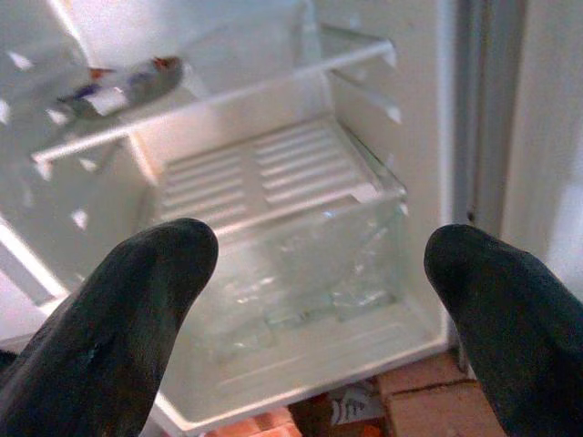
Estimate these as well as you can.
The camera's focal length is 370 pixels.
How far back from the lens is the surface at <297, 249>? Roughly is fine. 50 centimetres
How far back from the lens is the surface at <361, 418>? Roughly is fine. 70 centimetres
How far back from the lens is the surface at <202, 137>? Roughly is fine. 64 centimetres
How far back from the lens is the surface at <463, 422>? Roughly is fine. 49 centimetres
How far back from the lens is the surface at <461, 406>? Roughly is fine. 51 centimetres
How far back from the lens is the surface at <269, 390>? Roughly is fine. 54 centimetres
